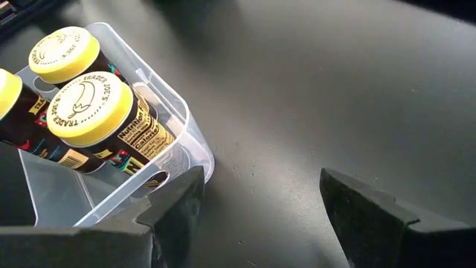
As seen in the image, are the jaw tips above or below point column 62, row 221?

above

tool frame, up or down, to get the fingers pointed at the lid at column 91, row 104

up

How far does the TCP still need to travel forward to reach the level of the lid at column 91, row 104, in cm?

4.1

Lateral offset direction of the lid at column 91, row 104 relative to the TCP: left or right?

left

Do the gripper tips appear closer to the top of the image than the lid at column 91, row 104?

no

